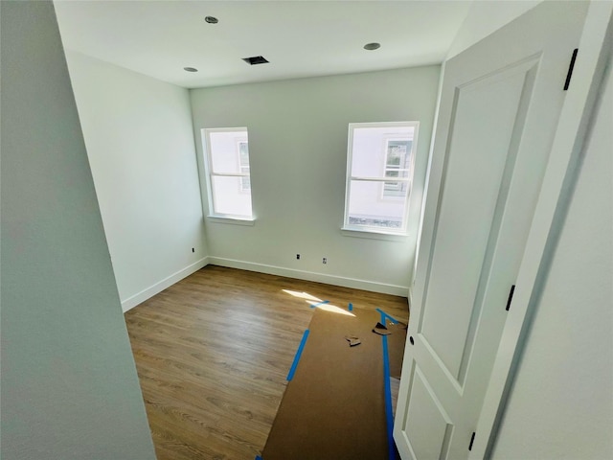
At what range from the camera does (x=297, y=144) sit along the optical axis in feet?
10.6

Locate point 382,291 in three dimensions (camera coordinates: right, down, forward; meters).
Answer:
(1.09, 0.88, 3.42)

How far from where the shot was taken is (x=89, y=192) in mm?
646

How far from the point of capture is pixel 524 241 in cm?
72

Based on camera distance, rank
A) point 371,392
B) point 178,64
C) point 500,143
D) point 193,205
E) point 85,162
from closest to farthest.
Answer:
point 85,162
point 500,143
point 371,392
point 178,64
point 193,205

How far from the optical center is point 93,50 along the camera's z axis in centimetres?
222

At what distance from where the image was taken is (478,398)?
0.89 m

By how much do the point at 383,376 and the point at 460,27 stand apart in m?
2.87

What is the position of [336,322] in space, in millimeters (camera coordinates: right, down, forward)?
(355, 1087, 2818)

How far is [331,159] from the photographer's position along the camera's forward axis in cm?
314

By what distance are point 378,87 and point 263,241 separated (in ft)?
8.55

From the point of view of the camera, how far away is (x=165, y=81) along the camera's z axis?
3.14 m

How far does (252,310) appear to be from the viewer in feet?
9.90

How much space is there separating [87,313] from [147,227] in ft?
9.49

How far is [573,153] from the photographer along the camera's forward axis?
572 millimetres

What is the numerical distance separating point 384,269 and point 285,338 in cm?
163

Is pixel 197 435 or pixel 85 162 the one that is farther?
pixel 197 435

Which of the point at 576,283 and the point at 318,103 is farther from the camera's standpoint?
the point at 318,103

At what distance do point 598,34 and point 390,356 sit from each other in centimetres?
250

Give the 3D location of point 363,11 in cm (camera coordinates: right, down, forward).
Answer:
(39, -149, 163)

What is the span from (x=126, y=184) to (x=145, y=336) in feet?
5.74

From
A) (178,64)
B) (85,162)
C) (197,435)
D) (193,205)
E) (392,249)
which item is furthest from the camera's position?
(193,205)

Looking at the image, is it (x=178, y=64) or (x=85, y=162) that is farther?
(x=178, y=64)
